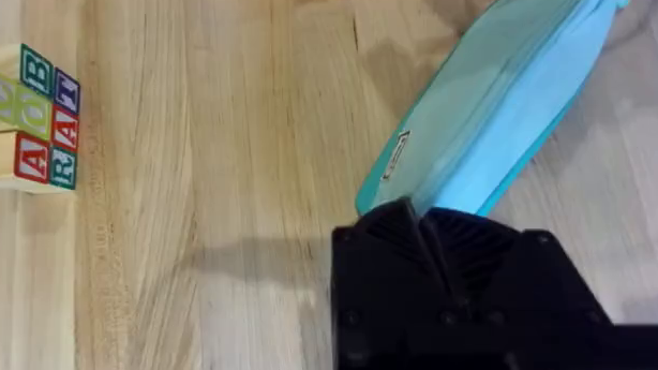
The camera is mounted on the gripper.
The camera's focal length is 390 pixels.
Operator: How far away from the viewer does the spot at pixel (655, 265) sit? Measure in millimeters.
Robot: 268
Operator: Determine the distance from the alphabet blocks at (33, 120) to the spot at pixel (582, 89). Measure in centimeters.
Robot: 39.2
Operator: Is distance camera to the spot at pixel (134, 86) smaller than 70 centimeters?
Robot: Yes
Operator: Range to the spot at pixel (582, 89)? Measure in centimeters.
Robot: 29.8
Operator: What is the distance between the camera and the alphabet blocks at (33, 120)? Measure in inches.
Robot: 10.3
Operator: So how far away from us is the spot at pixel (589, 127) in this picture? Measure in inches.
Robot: 11.5
